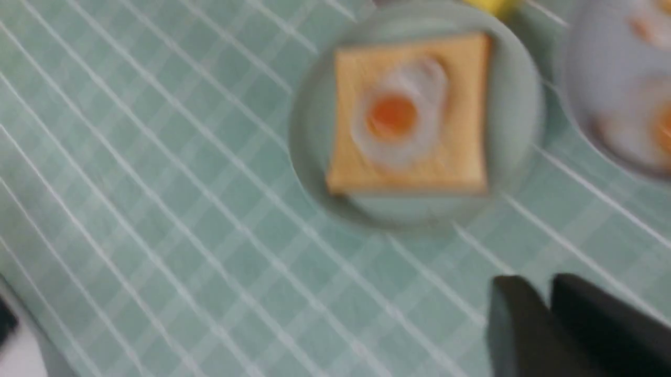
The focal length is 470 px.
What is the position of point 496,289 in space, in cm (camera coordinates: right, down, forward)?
(3.3, 2.0, 10.3)

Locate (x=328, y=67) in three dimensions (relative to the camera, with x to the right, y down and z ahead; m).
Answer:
(-0.014, -0.105, 0.385)

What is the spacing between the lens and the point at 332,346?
376 mm

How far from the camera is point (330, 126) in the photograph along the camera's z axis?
38.7 centimetres

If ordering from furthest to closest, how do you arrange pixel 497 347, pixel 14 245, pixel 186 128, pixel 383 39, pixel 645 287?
pixel 14 245, pixel 186 128, pixel 383 39, pixel 645 287, pixel 497 347

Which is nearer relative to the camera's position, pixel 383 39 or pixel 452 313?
pixel 452 313

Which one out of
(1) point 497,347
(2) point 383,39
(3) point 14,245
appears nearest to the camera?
(1) point 497,347

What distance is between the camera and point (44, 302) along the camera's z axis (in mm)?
485

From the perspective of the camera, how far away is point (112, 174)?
476mm

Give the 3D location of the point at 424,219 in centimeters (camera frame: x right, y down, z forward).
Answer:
(5.9, 1.7, 35.7)

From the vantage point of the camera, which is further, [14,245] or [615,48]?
[14,245]

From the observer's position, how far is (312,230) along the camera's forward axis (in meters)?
0.392

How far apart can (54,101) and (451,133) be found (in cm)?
43.7

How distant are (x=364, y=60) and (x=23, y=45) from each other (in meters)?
0.439

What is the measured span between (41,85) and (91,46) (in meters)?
0.080

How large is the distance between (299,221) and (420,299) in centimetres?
11.8

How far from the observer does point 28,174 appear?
1.703ft

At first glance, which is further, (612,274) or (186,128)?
(186,128)

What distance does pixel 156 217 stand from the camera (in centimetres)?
45.0

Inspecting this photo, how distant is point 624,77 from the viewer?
31.6 centimetres

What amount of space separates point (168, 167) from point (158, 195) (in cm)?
2.8

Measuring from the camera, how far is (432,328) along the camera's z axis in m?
0.352

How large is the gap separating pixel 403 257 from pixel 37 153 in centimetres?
42.0
